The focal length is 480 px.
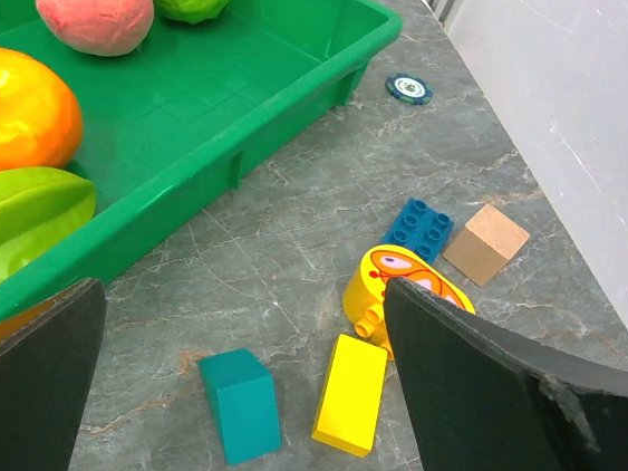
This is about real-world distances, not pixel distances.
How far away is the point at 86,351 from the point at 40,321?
0.030 meters

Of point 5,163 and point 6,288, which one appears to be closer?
point 6,288

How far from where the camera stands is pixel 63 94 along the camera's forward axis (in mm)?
233

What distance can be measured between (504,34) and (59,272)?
1.479 feet

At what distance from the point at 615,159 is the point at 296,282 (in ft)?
0.809

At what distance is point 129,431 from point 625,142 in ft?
1.171

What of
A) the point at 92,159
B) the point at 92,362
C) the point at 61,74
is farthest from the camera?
the point at 61,74

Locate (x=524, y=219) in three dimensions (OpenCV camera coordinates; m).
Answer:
(0.143, -0.011, 0.353)

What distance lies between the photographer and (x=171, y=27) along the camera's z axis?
15.08 inches

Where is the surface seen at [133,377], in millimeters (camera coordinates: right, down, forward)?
(-83, 65, 212)

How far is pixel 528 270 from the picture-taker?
32.2 cm

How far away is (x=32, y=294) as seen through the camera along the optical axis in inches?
6.33

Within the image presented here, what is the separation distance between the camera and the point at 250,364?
8.57 inches

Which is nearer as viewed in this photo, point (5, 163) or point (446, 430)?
point (446, 430)

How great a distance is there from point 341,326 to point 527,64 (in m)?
0.315

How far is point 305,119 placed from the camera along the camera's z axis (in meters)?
0.327

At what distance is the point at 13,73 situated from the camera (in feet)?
0.750

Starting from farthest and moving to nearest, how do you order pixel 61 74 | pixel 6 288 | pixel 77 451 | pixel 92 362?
pixel 61 74, pixel 77 451, pixel 6 288, pixel 92 362

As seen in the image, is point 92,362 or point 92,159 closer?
point 92,362

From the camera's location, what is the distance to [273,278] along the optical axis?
0.873 ft

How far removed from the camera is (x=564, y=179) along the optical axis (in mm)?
396

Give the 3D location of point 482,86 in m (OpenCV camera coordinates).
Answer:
(0.163, -0.146, 0.496)

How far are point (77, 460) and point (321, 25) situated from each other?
1.124ft
